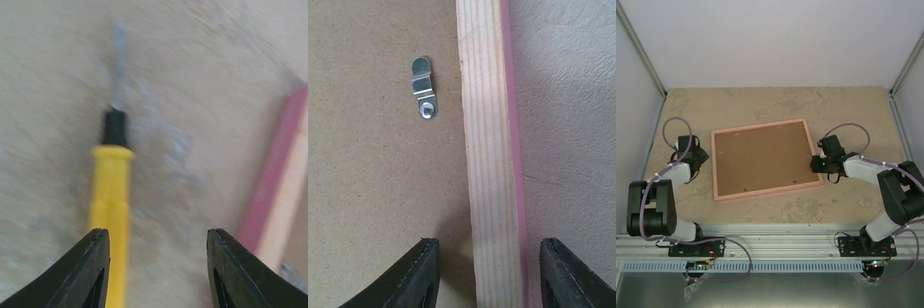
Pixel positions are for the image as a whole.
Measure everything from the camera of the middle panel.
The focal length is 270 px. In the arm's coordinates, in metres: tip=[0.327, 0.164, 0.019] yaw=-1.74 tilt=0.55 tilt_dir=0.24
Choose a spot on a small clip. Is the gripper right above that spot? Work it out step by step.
Small clip: pixel (425, 87)
Where the gripper would land: (490, 254)
Gap right in the picture ~ -0.028 m
Gap up in the picture ~ 0.064 m
Picture right, in the arm's axes = (cos(yaw), sin(yaw)) = (cos(-1.74), sin(-1.74)) = (-0.168, -0.986)
Picture up, in the arm's axes = (-sin(yaw), cos(yaw)) = (0.986, -0.168)
Move = gap right * picture right + gap up * picture up = -0.028 * (-0.168, -0.986) + 0.064 * (0.986, -0.168) = (0.068, 0.017) m
Target = tip + move = (0.327, 0.164) + (0.068, 0.017) = (0.395, 0.181) m
Distance to move = sqrt(0.068**2 + 0.017**2) = 0.070 m
Lined up (within 0.02 m)? 0.070 >= 0.02, so no
